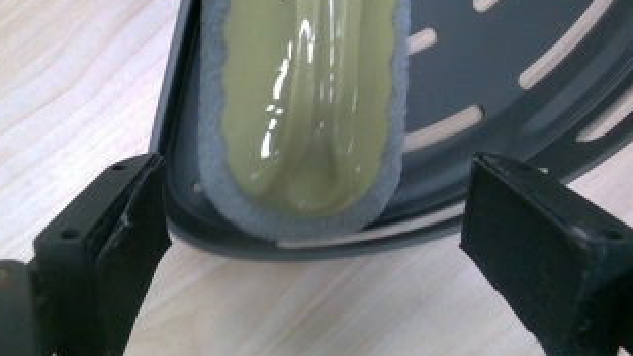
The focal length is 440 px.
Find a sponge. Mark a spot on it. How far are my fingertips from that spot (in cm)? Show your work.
Where the fingertips would meet: pixel (308, 181), depth ≈ 11.4 cm
Sponge: pixel (304, 17), depth ≈ 14.1 cm
Forward = object depth - fingertip depth = 14.1 - 11.4 = 2.7 cm
Right of the fingertips ≈ 0.1 cm
Down from the fingertips ≈ -5.1 cm
Total distance = sqrt(forward^2 + right^2 + down^2) = sqrt(2.7^2 + 0.1^2 + (-5.1)^2) = 5.8 cm
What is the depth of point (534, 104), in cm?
19.8
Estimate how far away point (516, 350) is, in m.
0.203
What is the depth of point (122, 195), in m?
0.080
